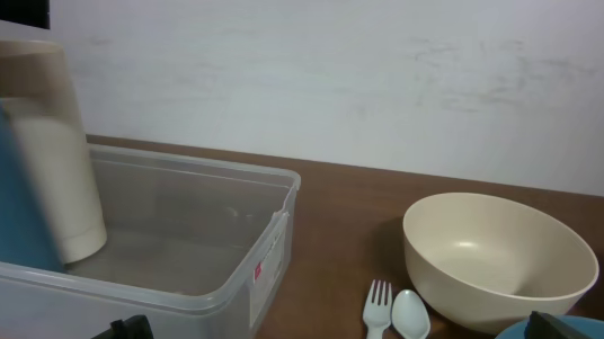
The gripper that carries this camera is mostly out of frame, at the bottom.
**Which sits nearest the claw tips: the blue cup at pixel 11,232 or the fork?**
fork

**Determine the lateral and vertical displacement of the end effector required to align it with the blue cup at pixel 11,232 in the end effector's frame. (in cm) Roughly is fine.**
left 24 / down 6

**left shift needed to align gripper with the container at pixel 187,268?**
yes

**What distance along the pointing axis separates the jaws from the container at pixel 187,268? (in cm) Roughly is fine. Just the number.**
24

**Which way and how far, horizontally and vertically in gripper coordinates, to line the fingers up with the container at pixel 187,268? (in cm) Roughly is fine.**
left 15 / down 15

